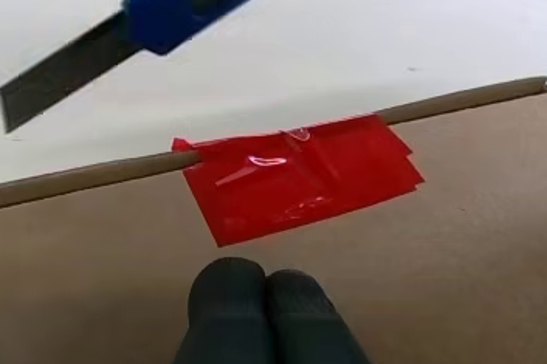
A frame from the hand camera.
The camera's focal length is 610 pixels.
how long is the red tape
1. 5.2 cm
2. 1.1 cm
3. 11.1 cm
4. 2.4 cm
1
